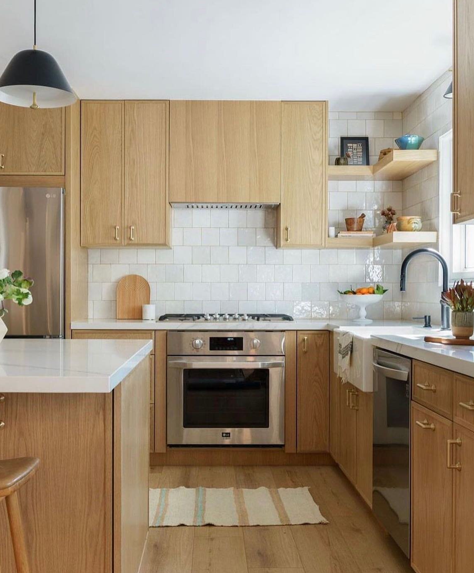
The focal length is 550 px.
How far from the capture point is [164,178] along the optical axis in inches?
155

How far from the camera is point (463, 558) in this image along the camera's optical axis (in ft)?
5.59

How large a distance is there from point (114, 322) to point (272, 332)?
1137mm

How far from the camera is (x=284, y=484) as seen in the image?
339 centimetres

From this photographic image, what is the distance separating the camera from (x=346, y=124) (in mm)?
4299

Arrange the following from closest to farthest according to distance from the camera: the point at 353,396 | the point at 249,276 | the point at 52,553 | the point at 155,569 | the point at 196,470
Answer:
the point at 52,553, the point at 155,569, the point at 353,396, the point at 196,470, the point at 249,276

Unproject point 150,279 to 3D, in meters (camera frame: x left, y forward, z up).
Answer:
(0.68, 4.32, 0.05)

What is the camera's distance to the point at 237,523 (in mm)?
2757

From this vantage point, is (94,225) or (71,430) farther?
(94,225)

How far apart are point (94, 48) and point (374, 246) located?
2340 mm

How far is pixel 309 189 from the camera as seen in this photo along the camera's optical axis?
157 inches

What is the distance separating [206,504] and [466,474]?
5.57ft

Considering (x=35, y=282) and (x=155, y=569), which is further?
(x=35, y=282)

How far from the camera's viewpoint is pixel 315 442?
12.2 ft

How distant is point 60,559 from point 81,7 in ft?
8.11

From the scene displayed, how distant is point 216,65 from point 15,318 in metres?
2.09

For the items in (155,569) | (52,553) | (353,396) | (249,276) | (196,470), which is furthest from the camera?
(249,276)

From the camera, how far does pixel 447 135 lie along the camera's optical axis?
3528mm

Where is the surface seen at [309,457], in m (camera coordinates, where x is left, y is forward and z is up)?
(-0.50, 3.80, -1.18)

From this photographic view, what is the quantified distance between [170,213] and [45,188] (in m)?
0.88

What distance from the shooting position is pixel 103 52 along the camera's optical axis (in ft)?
10.6

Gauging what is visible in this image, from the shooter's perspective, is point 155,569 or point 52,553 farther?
point 155,569

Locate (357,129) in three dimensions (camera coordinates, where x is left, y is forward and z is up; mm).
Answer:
(-928, 4304, 1214)
